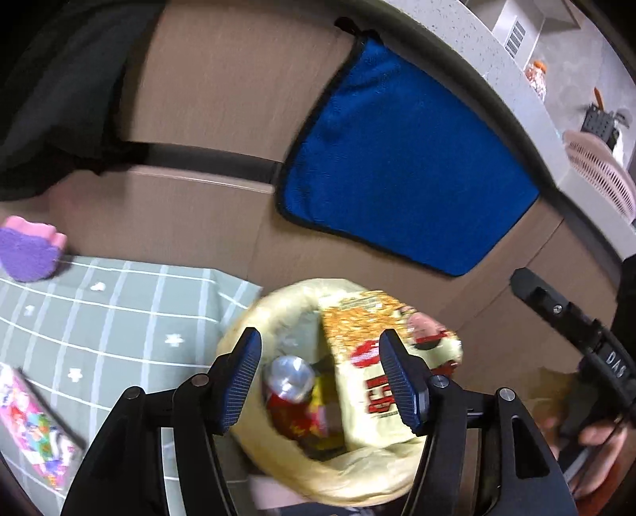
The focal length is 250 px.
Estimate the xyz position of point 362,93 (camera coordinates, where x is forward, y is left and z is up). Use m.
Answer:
(0.150, -0.033, 0.133)

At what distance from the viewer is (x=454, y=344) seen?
7.63 inches

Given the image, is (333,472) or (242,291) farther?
(242,291)

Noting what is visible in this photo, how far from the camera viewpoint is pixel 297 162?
0.180 m

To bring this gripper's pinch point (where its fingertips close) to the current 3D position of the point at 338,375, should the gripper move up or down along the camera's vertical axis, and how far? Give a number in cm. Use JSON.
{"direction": "down", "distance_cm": 7.1}

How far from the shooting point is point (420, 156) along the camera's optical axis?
0.655 ft

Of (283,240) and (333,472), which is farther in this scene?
(283,240)

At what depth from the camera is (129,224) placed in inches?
7.45

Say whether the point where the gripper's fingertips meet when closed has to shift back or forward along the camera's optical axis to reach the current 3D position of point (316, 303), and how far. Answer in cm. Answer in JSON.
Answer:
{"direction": "forward", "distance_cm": 12.8}

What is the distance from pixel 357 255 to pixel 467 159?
0.173 m

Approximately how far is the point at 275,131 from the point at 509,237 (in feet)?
1.347

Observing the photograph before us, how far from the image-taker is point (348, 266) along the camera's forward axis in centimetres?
30.2

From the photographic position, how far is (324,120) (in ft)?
0.522

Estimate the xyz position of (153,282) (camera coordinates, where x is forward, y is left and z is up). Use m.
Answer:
(0.211, 0.171, -0.015)

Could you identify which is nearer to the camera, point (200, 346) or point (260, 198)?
point (200, 346)

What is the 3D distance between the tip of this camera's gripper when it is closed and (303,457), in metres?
0.101

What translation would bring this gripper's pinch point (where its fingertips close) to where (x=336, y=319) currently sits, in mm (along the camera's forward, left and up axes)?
(125, -19, -20)

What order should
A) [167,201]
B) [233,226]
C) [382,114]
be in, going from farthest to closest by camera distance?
[233,226], [167,201], [382,114]

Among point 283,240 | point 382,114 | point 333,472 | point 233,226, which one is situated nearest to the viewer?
point 333,472

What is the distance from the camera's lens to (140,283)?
203mm

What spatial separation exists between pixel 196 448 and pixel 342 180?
21.0cm

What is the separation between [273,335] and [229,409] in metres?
0.156

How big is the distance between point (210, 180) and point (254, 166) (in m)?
0.041

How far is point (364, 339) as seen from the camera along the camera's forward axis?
234 millimetres

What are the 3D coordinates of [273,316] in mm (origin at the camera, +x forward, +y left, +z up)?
(223, 42, -46)

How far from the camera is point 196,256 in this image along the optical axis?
9.42 inches

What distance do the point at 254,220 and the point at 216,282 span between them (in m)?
0.082
